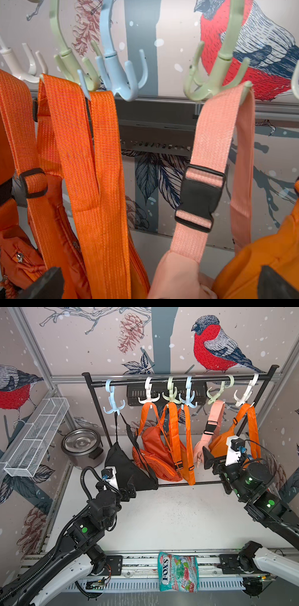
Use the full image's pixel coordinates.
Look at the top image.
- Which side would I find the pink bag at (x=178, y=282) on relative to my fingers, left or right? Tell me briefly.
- For the pink bag at (x=178, y=282), it's right.
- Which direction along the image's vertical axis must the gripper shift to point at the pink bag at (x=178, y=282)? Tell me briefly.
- I'd say down.
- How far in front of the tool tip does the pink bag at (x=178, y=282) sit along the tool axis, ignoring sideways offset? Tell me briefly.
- 8.9 centimetres or so.
